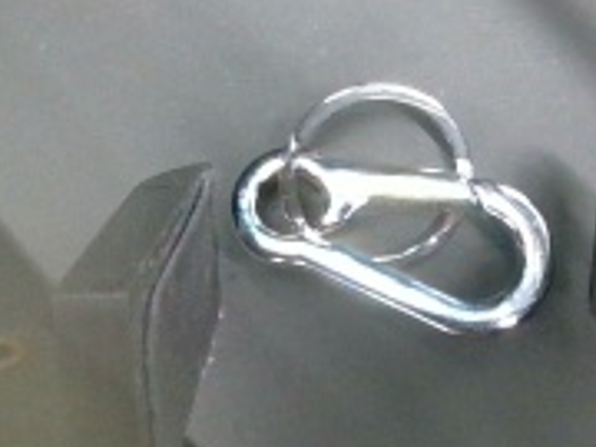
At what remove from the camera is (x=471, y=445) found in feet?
0.396

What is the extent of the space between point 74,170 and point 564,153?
80 millimetres

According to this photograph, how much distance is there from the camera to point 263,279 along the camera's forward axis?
0.120 metres

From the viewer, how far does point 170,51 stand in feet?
0.382

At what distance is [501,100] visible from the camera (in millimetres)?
114

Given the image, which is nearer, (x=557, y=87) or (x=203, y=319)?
(x=203, y=319)

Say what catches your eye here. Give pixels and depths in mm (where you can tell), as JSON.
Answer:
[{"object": "key ring", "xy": [382, 130]}, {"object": "carabiner", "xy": [395, 236], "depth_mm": 118}]

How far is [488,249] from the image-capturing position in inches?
4.61

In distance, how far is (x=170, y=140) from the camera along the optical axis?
0.387 ft

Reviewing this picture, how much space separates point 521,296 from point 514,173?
20mm

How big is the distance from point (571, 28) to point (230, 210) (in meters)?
0.063

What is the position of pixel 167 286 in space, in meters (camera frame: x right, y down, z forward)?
(-0.013, 0.006, 0.075)

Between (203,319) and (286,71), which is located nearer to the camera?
(203,319)

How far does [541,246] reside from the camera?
0.380ft

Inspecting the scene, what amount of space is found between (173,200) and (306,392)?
49 millimetres

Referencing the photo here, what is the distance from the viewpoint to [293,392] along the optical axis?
0.121 meters

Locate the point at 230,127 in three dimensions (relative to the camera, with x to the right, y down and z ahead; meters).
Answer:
(-0.011, -0.016, 0.117)
